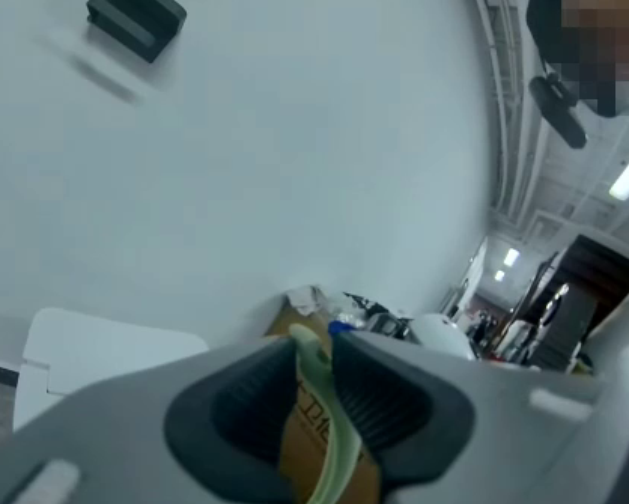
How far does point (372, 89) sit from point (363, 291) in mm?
1005

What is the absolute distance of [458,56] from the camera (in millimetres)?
893

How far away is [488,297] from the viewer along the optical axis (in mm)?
4382

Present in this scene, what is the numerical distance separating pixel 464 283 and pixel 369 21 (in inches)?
150.22

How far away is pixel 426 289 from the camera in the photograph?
2.21 meters

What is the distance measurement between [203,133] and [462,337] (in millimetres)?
1010

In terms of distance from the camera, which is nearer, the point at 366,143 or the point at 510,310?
the point at 366,143

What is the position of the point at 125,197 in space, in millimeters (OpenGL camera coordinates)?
(-413, 109, -398)

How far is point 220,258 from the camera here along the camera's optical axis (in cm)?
62.2

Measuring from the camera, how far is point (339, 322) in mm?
784

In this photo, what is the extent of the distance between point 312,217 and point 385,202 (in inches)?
17.14

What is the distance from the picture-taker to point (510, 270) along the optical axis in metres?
3.91

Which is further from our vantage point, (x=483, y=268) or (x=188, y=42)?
(x=483, y=268)

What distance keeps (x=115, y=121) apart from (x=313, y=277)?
814mm

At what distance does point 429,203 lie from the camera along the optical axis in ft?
4.43

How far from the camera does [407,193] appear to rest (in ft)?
3.62

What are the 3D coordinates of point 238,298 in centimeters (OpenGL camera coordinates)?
(-25.3, -15.9, -73.6)

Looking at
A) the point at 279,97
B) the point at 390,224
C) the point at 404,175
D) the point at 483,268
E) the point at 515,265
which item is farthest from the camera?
the point at 483,268

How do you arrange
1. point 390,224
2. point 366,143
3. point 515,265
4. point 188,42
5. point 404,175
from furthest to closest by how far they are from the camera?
point 515,265 → point 390,224 → point 404,175 → point 366,143 → point 188,42

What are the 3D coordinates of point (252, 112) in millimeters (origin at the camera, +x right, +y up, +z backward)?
(-153, 340, -478)

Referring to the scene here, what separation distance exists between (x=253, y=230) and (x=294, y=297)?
307 mm

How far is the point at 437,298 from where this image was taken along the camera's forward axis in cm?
286.2

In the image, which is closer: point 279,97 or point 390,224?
point 279,97
